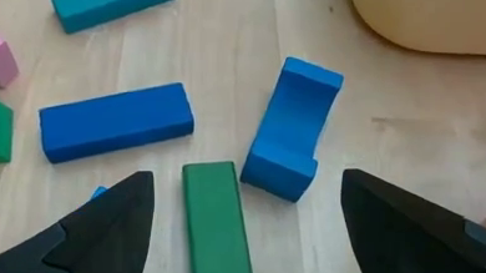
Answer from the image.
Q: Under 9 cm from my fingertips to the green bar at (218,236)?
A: yes
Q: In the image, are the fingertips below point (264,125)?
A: yes
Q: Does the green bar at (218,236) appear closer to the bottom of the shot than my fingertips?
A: yes
